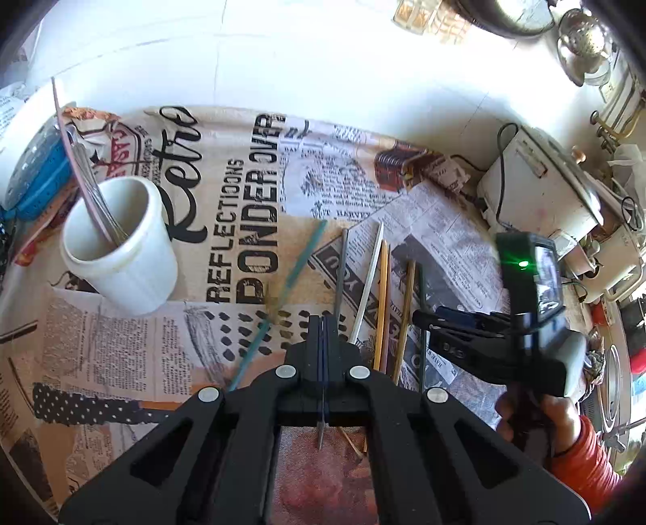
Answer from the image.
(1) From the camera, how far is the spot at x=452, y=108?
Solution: Approximately 336 mm.
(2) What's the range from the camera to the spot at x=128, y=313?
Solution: I'd estimate 171 mm.
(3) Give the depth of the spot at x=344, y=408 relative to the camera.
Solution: Looks like 70 mm.
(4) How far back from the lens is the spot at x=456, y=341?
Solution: Somewhere near 155 mm.
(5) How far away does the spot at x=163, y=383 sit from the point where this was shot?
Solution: 157 mm from the camera.
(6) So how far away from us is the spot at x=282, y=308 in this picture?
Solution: Its depth is about 226 mm.
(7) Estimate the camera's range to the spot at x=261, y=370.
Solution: Its depth is about 190 mm.
